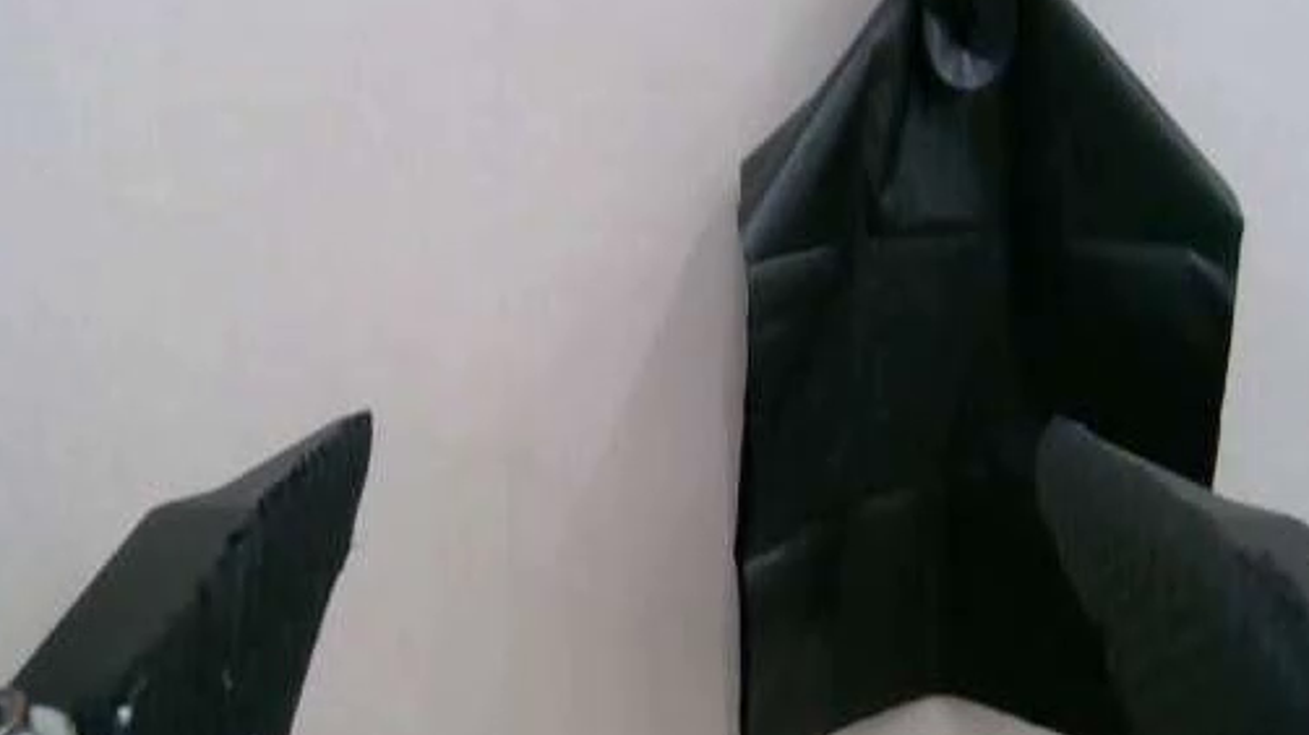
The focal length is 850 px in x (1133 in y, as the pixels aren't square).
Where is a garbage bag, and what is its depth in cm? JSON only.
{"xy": [989, 238], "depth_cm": 49.6}
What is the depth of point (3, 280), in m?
0.449
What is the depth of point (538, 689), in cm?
52.9
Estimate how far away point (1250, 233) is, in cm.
51.9
